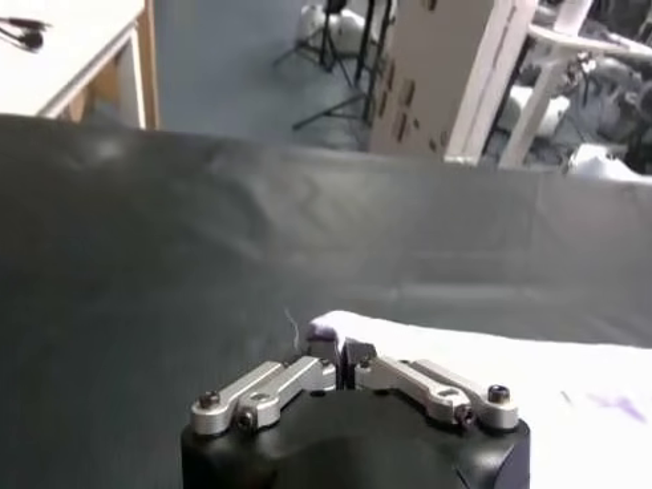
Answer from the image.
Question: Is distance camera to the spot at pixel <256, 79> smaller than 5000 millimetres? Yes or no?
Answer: Yes

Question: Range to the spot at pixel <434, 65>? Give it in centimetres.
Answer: ~131.7 centimetres

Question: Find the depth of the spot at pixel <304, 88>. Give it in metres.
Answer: ~2.797 metres

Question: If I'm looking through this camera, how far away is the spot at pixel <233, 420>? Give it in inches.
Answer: ~6.2 inches

